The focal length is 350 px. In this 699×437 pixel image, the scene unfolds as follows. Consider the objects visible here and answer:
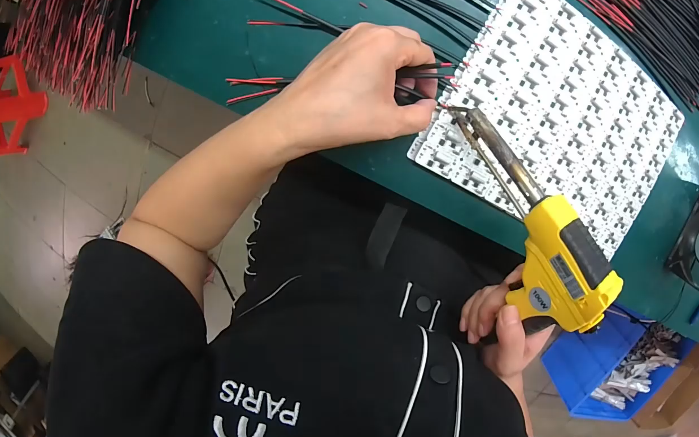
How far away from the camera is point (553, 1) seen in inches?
8.47

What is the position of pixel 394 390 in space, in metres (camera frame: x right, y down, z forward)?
(0.022, 0.102, 0.187)

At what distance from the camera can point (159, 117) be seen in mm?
1106

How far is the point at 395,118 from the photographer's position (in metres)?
0.215

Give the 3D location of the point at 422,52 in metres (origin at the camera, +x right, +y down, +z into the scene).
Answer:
(0.044, -0.109, 0.206)

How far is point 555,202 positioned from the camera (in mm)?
189

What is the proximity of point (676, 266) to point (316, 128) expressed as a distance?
1.446 ft

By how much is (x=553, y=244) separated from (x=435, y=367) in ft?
0.357

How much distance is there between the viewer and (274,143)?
20.8 centimetres

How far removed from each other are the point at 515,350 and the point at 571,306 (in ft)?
0.207

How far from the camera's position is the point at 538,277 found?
20.4 cm

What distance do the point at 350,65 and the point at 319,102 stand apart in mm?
28

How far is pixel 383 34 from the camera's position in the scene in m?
0.187

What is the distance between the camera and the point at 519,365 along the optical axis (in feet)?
0.762

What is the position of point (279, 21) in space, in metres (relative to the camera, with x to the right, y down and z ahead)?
(-0.064, -0.156, 0.247)

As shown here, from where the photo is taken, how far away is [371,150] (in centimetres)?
28.3

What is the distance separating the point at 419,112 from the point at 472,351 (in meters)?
0.198

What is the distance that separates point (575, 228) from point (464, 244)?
0.843ft
